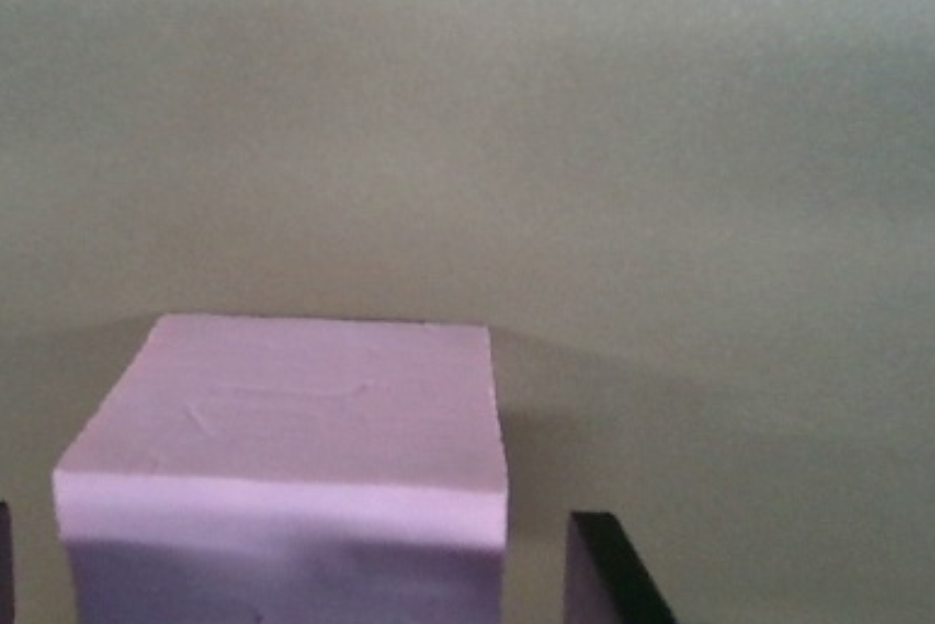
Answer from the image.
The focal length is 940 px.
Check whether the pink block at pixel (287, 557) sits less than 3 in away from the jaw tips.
Yes

